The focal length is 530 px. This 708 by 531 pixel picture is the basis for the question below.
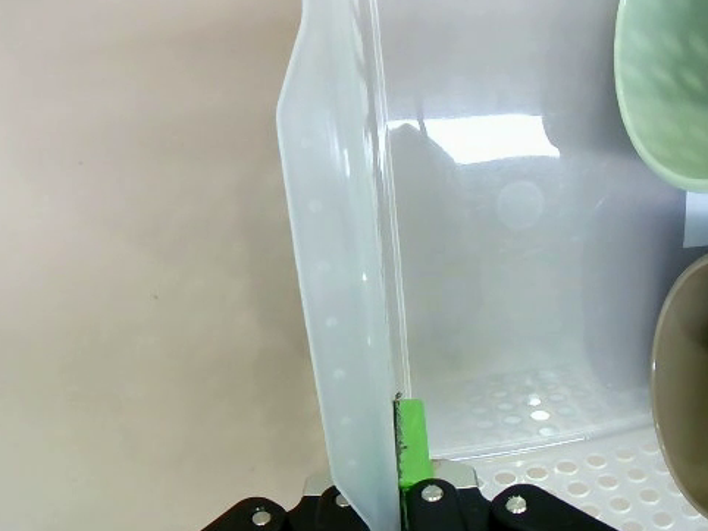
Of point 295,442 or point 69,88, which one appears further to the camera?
point 295,442

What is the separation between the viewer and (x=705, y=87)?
0.452ft

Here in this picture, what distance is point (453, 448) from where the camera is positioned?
19.7 cm

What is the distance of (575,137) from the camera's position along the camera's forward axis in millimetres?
157

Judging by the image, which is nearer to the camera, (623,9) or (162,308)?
(623,9)

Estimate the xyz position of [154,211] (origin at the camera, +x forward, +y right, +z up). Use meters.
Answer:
(0.162, -0.064, 0.017)

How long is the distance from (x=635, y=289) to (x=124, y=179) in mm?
180

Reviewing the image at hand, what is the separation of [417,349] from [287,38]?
0.357 feet

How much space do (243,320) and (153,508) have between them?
0.322 feet

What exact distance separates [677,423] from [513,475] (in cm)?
6.6

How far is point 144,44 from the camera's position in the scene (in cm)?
14.6

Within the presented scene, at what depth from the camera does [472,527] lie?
0.094 m

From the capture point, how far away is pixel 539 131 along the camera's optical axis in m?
0.157

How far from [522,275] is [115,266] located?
0.136m

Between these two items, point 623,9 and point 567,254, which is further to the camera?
point 567,254

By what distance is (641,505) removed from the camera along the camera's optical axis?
6.40 inches

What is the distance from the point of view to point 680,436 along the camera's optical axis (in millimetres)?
163

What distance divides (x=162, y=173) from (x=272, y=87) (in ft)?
0.143

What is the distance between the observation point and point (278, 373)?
0.181 meters

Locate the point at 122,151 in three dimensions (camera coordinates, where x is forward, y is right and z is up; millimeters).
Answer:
(155, -73, 36)

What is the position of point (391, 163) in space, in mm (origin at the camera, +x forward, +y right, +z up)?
(157, 11, 31)
